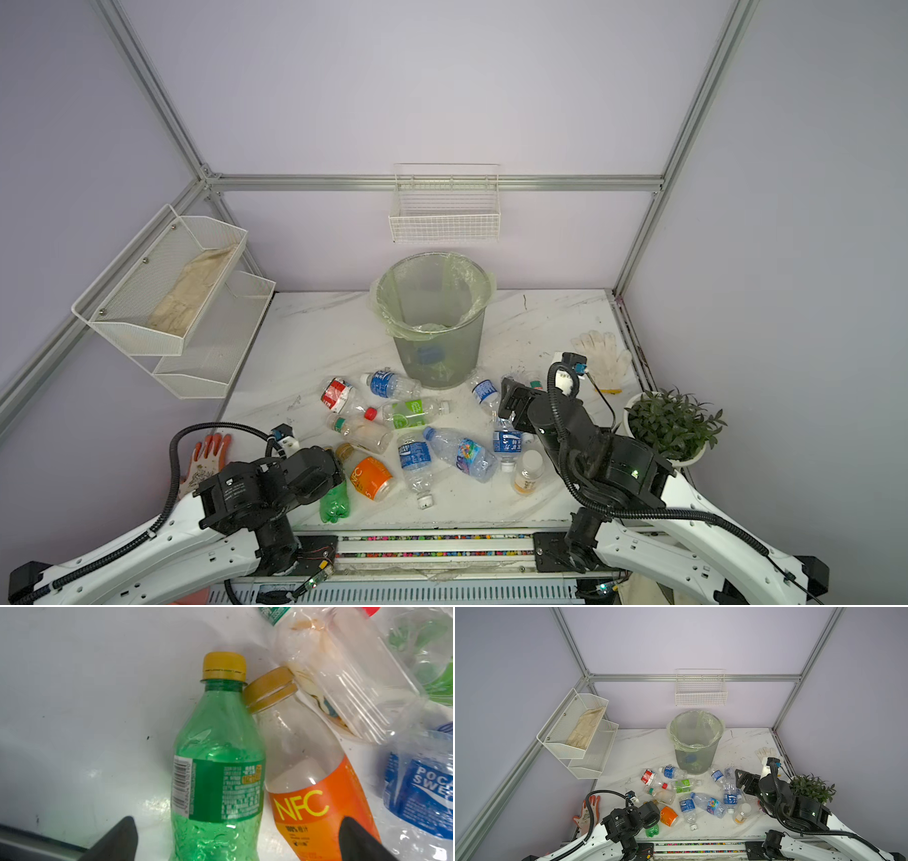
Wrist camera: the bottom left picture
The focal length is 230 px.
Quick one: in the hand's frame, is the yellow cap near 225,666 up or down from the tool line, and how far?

I'd say 1.6 in up.

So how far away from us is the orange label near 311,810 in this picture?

6.1 in from the camera.

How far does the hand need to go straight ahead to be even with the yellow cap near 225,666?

Looks like 3.1 in.

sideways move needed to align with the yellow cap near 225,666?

Approximately 0.3 in left.

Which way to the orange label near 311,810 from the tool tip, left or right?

right

